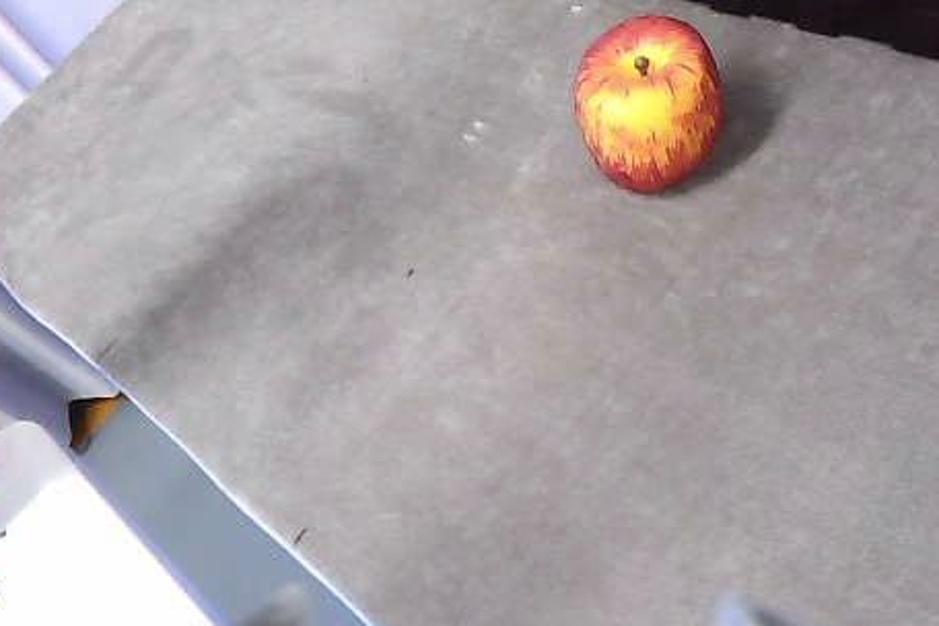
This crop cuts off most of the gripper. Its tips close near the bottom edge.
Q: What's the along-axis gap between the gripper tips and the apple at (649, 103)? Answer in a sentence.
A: Ignoring sideways offset, the apple at (649, 103) is ahead of the fingertips along the gripper's pointing direction by 32.8 cm.
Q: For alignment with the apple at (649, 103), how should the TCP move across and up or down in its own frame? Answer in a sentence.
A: The sideways and vertical offset from the gripper's axis to the apple at (649, 103) is 6.0 cm to the right and 6.3 cm up.
